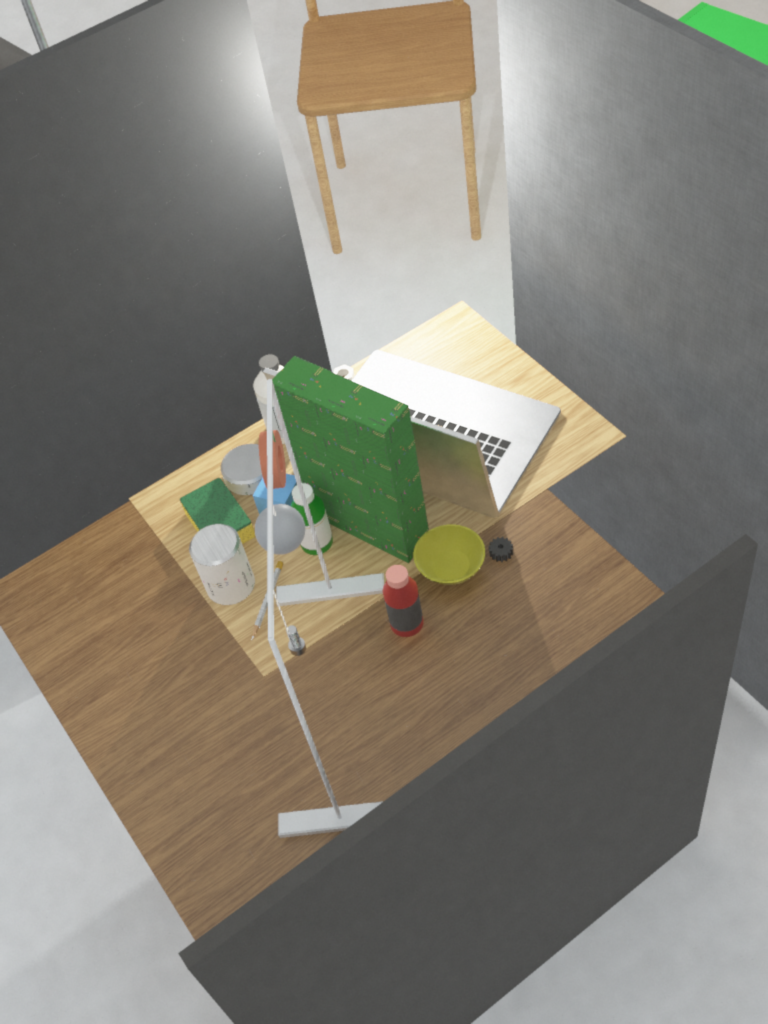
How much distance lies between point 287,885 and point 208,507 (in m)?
0.731

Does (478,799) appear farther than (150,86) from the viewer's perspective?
No

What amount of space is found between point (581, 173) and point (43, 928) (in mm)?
1625

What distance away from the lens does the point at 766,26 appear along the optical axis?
230.1cm

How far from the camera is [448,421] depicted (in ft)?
6.256

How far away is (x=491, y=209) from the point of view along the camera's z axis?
3.264 metres

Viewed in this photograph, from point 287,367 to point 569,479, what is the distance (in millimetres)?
960

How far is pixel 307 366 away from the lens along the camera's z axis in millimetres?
1621

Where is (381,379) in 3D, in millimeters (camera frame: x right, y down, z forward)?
(-4, -222, 1984)

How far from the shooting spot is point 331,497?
1.754 m

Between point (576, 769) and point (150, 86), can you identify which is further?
point (150, 86)

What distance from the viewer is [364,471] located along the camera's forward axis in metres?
1.635

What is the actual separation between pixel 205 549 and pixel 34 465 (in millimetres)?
562

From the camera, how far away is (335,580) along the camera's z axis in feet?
5.722

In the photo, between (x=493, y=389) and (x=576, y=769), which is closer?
(x=576, y=769)

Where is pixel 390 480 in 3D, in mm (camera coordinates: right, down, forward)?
(9, -43, 1609)

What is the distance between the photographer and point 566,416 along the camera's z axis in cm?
189.7

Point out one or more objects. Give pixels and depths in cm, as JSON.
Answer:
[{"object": "bowl", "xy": [449, 554], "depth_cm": 175.6}]
